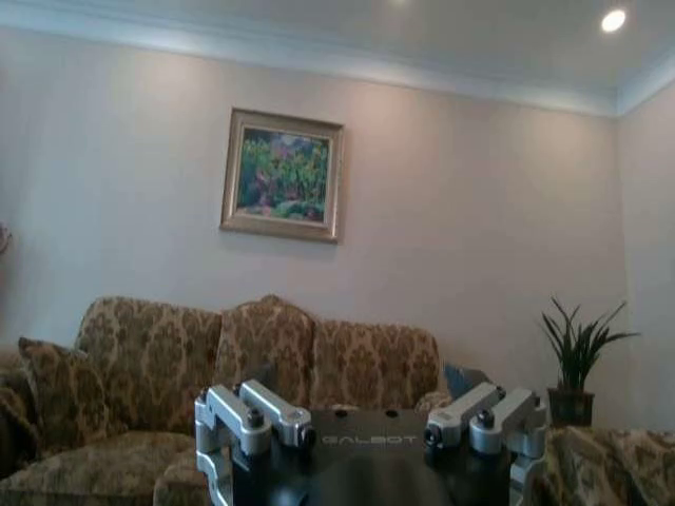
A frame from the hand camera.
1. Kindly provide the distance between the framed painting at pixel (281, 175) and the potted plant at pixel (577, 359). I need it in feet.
7.0
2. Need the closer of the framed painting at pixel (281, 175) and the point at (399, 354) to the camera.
point at (399, 354)
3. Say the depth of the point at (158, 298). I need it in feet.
7.2
